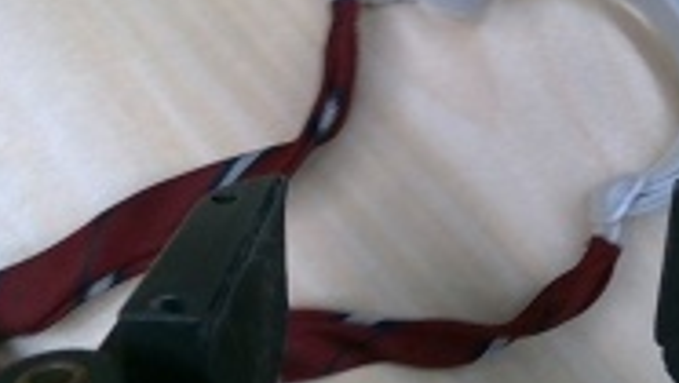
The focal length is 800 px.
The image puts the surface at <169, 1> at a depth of one hundred sixty-four millimetres.
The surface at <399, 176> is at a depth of one hundred fifty-eight millimetres.
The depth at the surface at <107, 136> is one hundred sixty-two millimetres.
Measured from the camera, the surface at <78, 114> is one hundred sixty-three millimetres away.
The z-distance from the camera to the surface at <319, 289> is one hundred fifty-seven millimetres.
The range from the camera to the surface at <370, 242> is one hundred fifty-seven millimetres.
